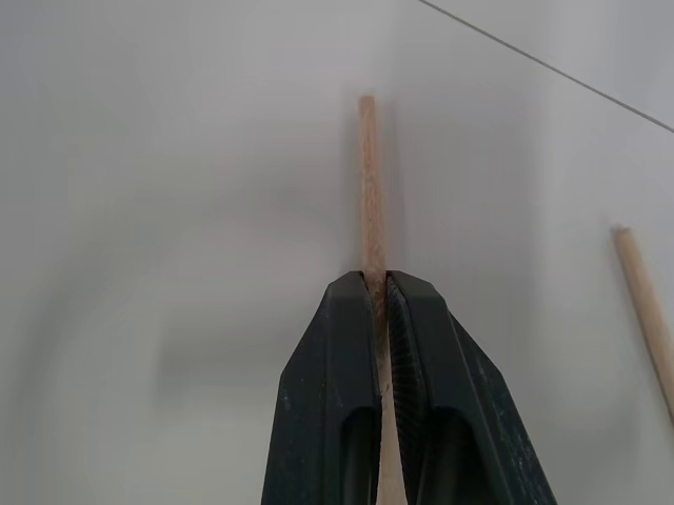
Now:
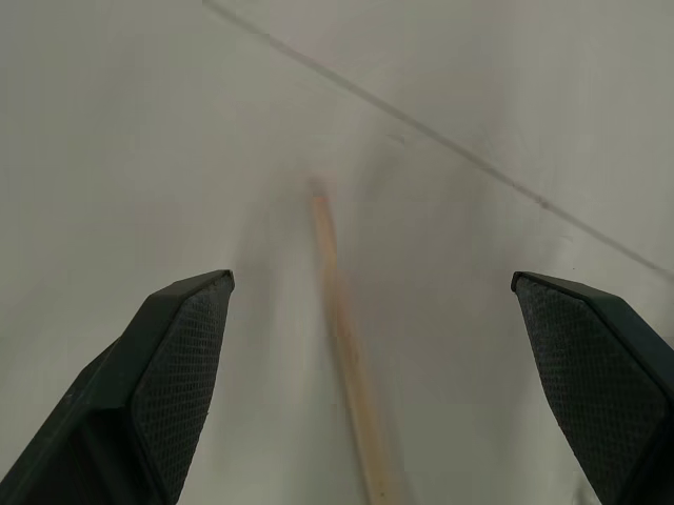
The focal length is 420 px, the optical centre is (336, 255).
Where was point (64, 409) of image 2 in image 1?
on the gripper
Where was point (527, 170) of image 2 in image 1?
out of view
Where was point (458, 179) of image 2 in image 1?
out of view
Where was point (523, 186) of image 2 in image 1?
out of view
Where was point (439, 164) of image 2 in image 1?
out of view
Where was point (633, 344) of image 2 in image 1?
on the gripper
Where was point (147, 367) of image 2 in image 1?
on the gripper
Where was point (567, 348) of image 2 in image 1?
on the gripper
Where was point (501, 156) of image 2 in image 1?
out of view
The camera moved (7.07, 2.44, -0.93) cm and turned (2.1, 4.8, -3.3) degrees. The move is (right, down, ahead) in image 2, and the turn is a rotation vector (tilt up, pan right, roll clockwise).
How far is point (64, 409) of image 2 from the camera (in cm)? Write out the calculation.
In image 1: it moves with the camera, so can't triangulate
Depth ≈ 5.7 cm
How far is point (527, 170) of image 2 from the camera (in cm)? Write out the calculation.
In image 1: out of view, so can't triangulate
Depth ≈ 15.3 cm
